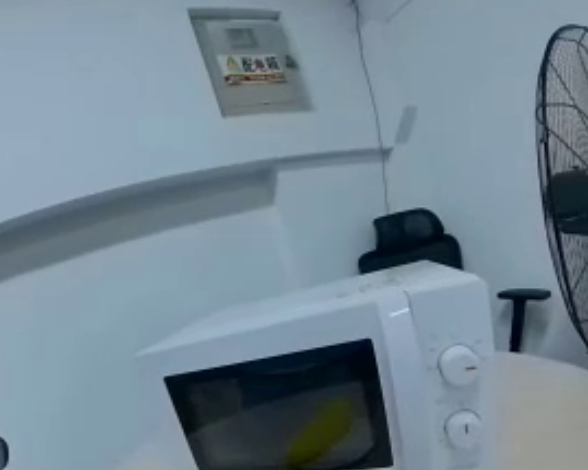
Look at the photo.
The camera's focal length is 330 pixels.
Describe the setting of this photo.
It is an indoor room with plain, pale walls.
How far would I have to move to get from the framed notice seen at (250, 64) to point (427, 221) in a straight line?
104.5 centimeters
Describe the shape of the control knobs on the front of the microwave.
The control knobs are round.
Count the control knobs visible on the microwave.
There are two control knobs visible.
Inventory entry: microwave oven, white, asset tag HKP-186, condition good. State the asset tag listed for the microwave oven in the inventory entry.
The asset tag is HKP-186.
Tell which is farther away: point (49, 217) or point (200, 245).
point (200, 245)
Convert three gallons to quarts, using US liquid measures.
Three US gallons equal 12 quarts.
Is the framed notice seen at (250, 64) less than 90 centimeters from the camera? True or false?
false
